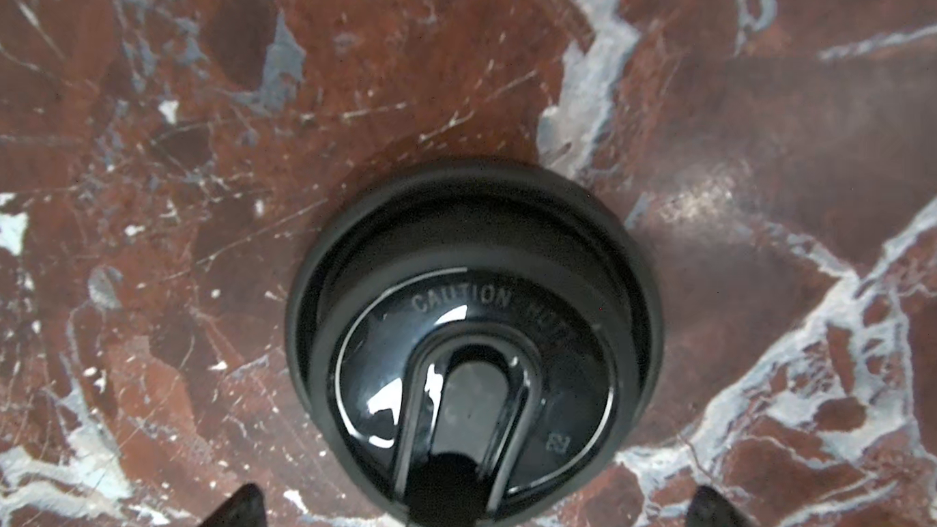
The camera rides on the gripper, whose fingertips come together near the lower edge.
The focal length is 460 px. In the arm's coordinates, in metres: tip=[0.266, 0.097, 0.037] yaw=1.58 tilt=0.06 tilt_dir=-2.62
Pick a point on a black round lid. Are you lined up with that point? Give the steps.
Black round lid: pixel (476, 309)
Spot straight below the gripper: (478, 448)
Offset right in the picture ≈ -0.001 m
Offset up in the picture ≈ 0.036 m
Picture right, in the arm's axes = (cos(yaw), sin(yaw)) = (cos(1.58), sin(1.58)) = (-0.009, 1.000)
Picture up, in the arm's axes = (-sin(yaw), cos(yaw)) = (-1.000, -0.009)
Move = offset right · picture right + offset up · picture up = -0.001 · (-0.009, 1.000) + 0.036 · (-1.000, -0.009) = (-0.036, -0.001) m
Goal = tip + move = (0.266, 0.097) + (-0.036, -0.001) = (0.230, 0.096) m
Distance to move = √((-0.036)² + (-0.001)²) = 0.036 m
Lined up (within 0.02 m)? 0.036 ≥ 0.02, so no
